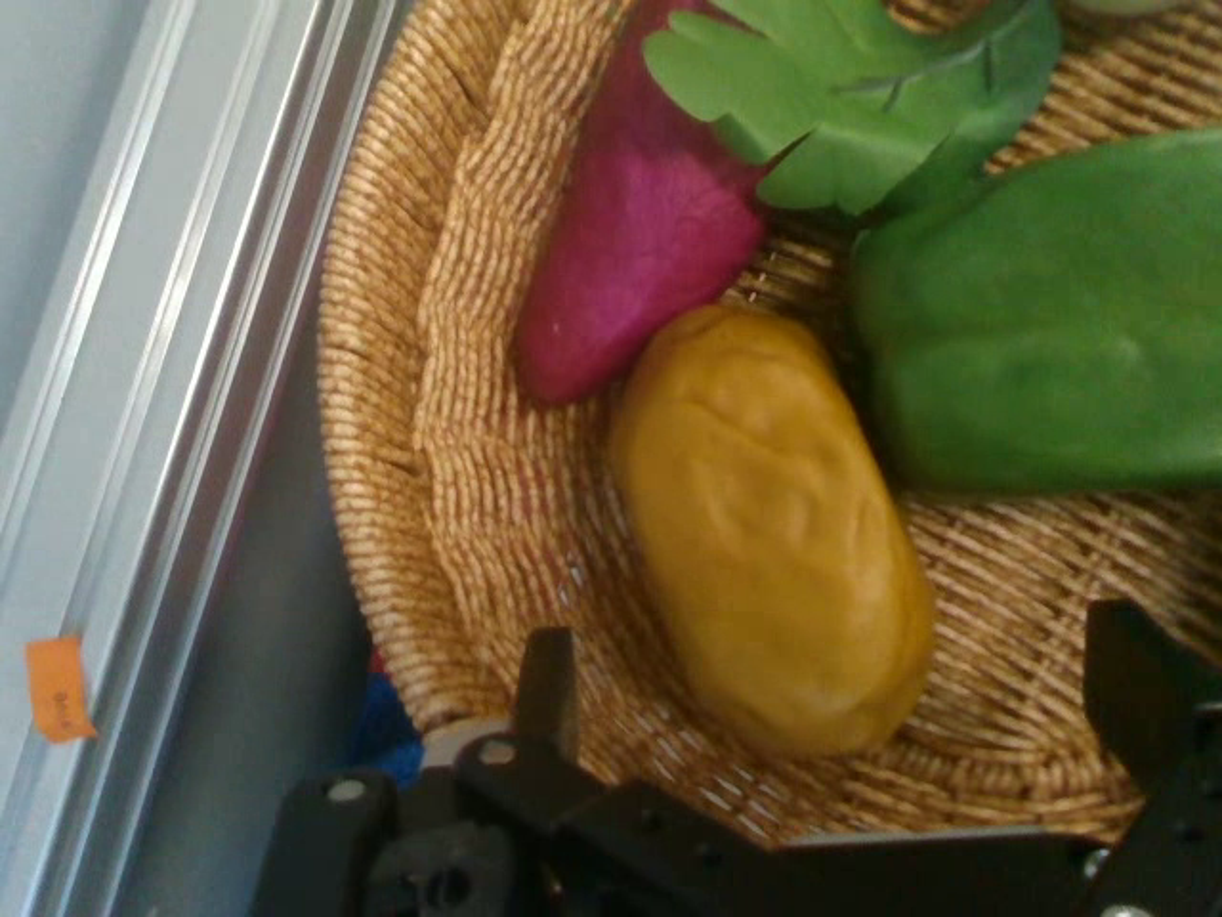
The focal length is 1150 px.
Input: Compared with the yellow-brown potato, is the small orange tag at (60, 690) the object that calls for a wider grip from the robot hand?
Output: no
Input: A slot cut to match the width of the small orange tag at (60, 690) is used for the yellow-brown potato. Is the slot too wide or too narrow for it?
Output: too narrow
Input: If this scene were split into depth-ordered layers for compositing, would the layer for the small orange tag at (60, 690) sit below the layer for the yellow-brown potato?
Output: yes
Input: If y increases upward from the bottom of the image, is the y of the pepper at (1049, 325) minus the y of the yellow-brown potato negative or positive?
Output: positive
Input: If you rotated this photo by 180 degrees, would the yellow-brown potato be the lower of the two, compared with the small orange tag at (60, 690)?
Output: yes
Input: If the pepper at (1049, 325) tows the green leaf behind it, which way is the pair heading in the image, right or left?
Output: right
